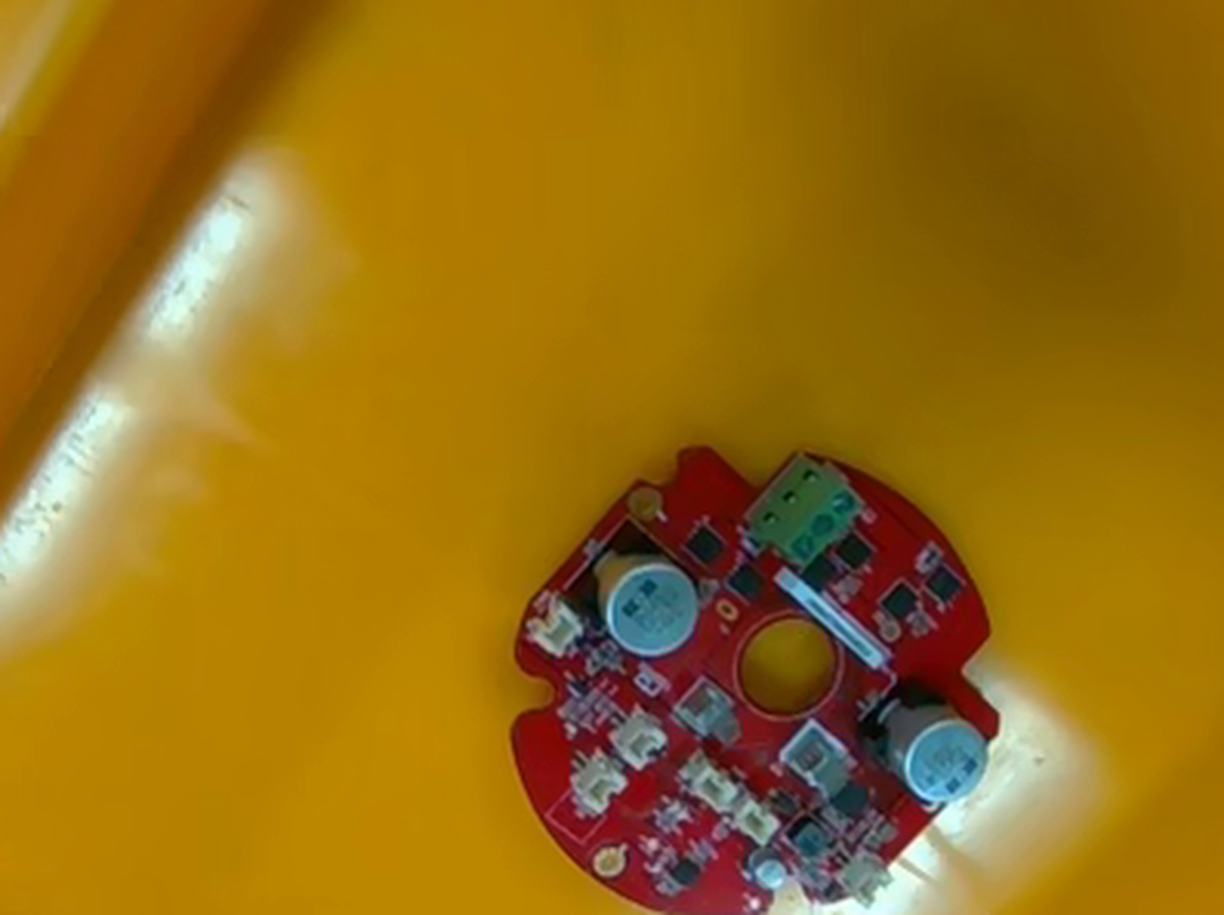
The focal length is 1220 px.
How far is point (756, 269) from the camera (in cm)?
20.7
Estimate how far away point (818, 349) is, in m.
0.21
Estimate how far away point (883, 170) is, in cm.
20.2
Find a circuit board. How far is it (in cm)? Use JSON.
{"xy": [661, 765], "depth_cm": 22.3}
